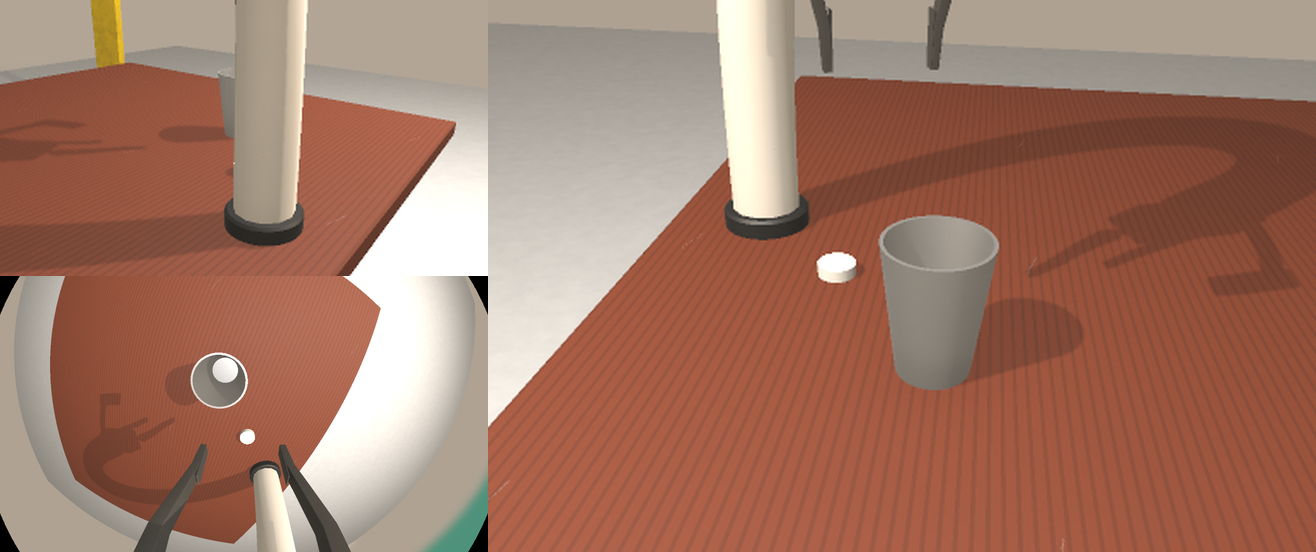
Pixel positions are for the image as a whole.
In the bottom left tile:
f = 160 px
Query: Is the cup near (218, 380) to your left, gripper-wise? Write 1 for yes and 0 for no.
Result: 1
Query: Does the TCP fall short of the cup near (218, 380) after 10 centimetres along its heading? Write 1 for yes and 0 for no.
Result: 1
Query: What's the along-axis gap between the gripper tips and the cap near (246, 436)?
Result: 21 centimetres
